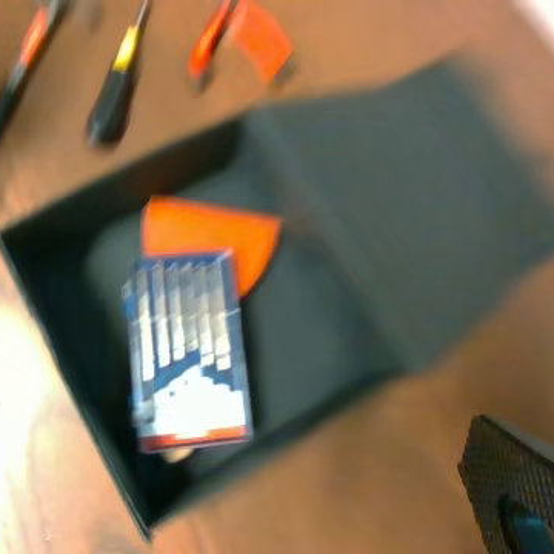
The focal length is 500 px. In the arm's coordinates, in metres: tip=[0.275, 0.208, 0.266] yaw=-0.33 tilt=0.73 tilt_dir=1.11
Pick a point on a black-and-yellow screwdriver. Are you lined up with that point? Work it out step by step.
Black-and-yellow screwdriver: pixel (110, 113)
Going straight down, the gripper lands at: (177, 435)
Gap right in the image ~ -0.060 m
Gap up in the image ~ 0.243 m
Image right, in the arm's axes = (cos(yaw), sin(yaw)) = (cos(-0.33), sin(-0.33)) = (0.946, -0.324)
Image up, in the arm's axes = (-sin(yaw), cos(yaw)) = (0.324, 0.946)
Move = gap right * image right + gap up * image up = -0.060 * (0.946, -0.324) + 0.243 * (0.324, 0.946) = (0.022, 0.249) m
Target = tip + move = (0.275, 0.208) + (0.022, 0.249) = (0.297, 0.457) m
Distance to move = sqrt(0.022**2 + 0.249**2) = 0.250 m
Lined up (within 0.02 m)? 0.250 >= 0.02, so no
